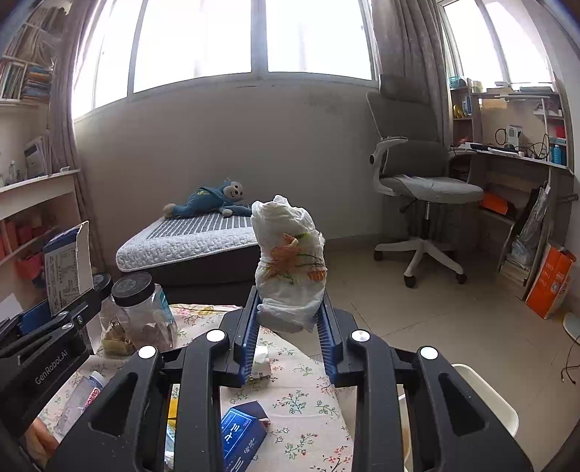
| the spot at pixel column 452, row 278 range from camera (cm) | 99.6 |
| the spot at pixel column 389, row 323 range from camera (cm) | 78.3 |
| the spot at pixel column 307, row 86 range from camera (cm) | 109.2 |
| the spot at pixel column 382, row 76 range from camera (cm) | 104.6 |
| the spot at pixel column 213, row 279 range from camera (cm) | 66.3 |
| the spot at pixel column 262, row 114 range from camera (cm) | 110.2 |
